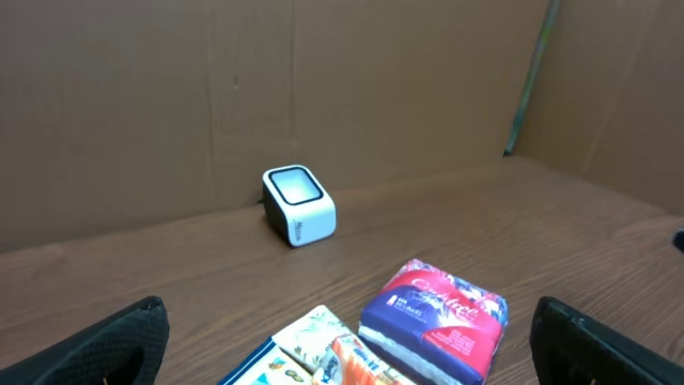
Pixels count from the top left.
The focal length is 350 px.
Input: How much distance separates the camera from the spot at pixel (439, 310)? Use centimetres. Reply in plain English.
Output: The camera is separated from the spot at pixel (439, 310) by 36.7 cm.
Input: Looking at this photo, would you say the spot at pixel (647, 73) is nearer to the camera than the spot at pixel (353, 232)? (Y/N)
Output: N
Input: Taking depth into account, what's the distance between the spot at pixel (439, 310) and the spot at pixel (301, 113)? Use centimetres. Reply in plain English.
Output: Taking depth into account, the spot at pixel (439, 310) and the spot at pixel (301, 113) are 42.6 cm apart.
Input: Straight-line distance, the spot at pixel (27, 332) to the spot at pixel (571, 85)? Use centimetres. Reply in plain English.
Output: A straight line from the spot at pixel (27, 332) to the spot at pixel (571, 85) would be 115.8 cm long.
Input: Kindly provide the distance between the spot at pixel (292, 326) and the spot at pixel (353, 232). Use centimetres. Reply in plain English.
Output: The spot at pixel (292, 326) and the spot at pixel (353, 232) sit about 23.7 cm from each other.
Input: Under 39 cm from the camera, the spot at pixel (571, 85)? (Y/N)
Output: N
